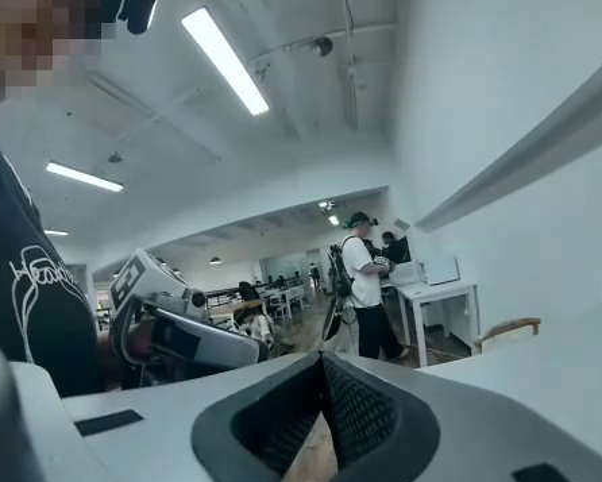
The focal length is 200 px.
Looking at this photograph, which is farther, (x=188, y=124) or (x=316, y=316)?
(x=316, y=316)

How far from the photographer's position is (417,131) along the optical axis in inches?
64.66

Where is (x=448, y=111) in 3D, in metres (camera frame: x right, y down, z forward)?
(0.953, -0.892, 1.038)

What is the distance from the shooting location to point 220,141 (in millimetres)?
3038

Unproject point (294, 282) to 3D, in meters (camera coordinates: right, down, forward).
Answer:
(-0.140, 0.907, 4.371)

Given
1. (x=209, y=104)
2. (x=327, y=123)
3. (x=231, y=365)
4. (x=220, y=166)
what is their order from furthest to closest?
1. (x=220, y=166)
2. (x=327, y=123)
3. (x=209, y=104)
4. (x=231, y=365)

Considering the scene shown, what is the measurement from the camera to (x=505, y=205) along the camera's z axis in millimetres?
866

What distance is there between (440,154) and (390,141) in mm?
1490

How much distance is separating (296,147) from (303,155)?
194mm

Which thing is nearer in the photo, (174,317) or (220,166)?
(174,317)

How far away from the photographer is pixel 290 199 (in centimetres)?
303.3

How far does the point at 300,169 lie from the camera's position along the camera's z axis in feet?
9.99

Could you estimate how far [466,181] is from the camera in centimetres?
106.1

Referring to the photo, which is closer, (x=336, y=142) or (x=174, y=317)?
(x=174, y=317)

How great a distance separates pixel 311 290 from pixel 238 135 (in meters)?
3.23

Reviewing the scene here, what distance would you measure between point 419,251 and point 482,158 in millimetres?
1765

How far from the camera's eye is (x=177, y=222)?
363.0 centimetres

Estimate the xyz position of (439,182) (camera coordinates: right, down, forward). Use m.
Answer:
(1.145, -0.509, 1.462)

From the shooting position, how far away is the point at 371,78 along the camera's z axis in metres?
1.94

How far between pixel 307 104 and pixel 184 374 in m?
3.07

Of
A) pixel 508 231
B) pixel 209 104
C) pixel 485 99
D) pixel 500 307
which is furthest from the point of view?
pixel 209 104

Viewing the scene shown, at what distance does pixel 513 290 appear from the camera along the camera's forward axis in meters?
0.84

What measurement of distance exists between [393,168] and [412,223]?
858 millimetres
